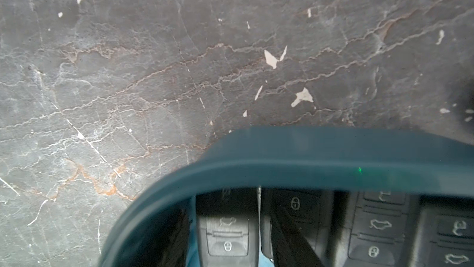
the black car key at (x=218, y=256) lateral position vs fingertips = left: 0.005 meters
wrist image vertical delta from the gripper's centerline to the black car key at (x=218, y=256) = down: 0.009 meters
the black car key at (x=218, y=256) distance from viewpoint = 0.091 meters
